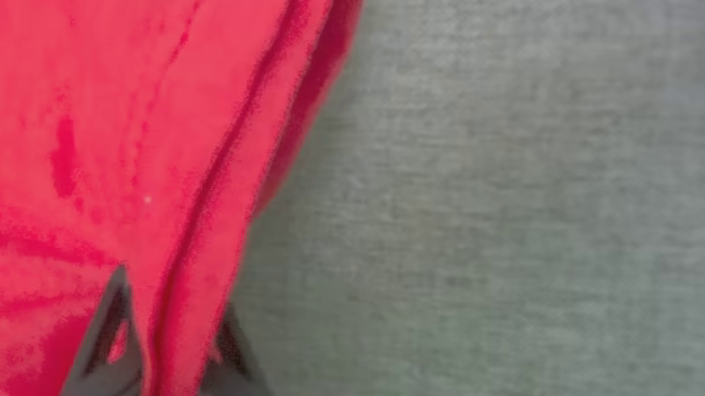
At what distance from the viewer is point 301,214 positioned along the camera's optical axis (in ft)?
0.421

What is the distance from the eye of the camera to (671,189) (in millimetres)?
128

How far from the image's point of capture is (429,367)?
12.9 cm

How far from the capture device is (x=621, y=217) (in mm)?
128

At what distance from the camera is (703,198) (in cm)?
12.8

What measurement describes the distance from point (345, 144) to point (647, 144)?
0.163ft

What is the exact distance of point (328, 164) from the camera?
0.420ft

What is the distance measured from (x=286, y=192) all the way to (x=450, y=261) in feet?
0.106

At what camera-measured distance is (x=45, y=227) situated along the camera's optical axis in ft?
0.416

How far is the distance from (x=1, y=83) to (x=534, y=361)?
11.7 cm

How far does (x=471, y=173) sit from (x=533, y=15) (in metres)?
0.029

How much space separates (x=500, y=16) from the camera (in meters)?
0.128

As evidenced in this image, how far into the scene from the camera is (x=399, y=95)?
0.420ft

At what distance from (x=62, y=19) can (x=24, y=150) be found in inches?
1.10

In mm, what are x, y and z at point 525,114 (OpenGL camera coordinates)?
(29, 14, -128)

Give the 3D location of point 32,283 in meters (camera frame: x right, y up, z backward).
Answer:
(-0.067, -0.018, -0.127)

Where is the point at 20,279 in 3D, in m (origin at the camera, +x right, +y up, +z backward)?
(-0.070, -0.017, -0.127)
